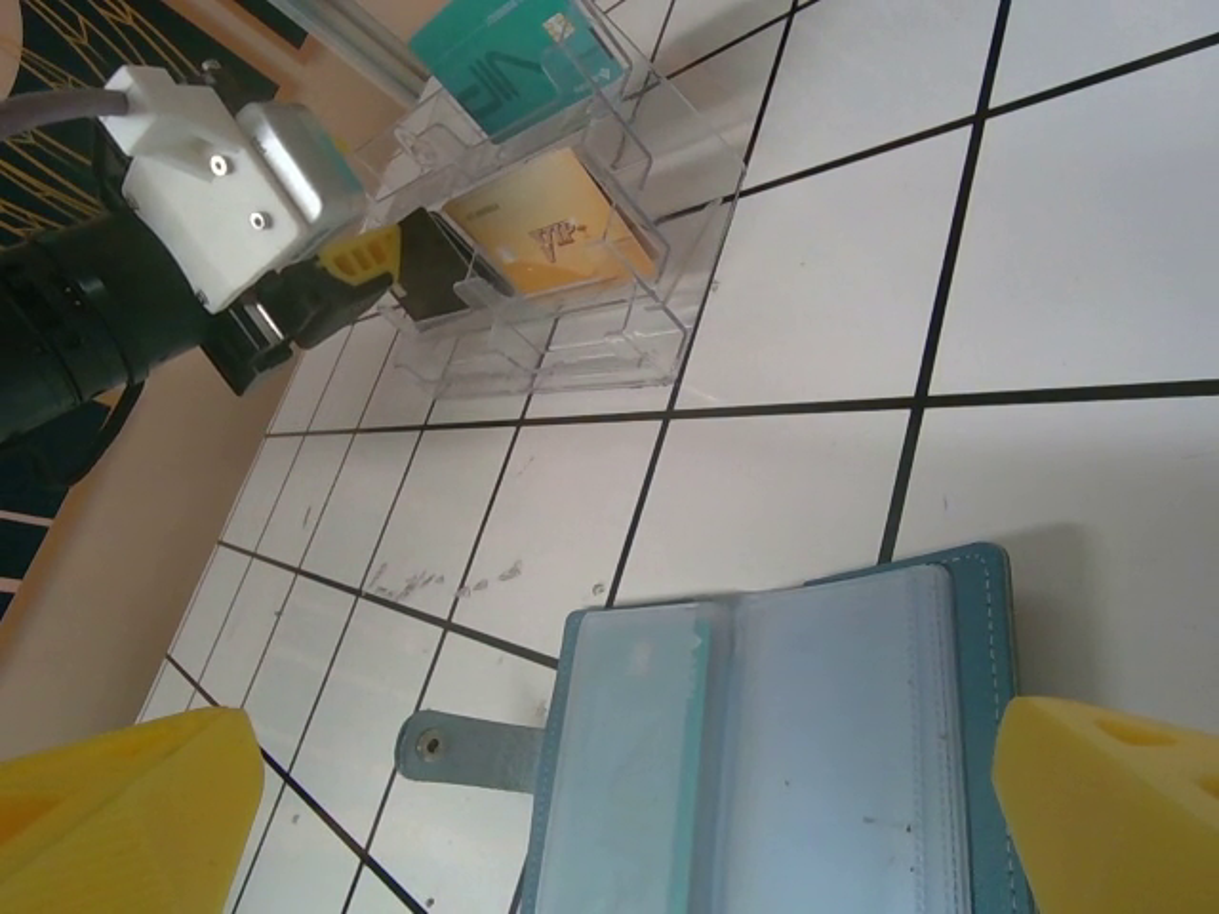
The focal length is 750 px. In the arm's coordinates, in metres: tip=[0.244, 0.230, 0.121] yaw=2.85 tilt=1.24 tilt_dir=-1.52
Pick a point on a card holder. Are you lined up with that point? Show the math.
Card holder: pixel (762, 743)
Going straight down, the gripper lands at: (952, 837)
Gap right in the picture ≈ -0.043 m
Gap up in the picture ≈ 0.028 m
Picture right, in the arm's axes = (cos(yaw), sin(yaw)) = (cos(2.85), sin(2.85)) = (-0.958, 0.287)
Picture up, in the arm's axes = (-sin(yaw), cos(yaw)) = (-0.287, -0.958)
Move = gap right × picture right + gap up × picture up = -0.043 × (-0.958, 0.287) + 0.028 × (-0.287, -0.958) = (0.033, -0.039) m
New position = tip + move = (0.244, 0.230) + (0.033, -0.039) = (0.277, 0.191) m
Length of the move = √(0.033² + (-0.039)²) = 0.051 m
Lined up (within 0.02 m)? 0.051 ≥ 0.02, so no
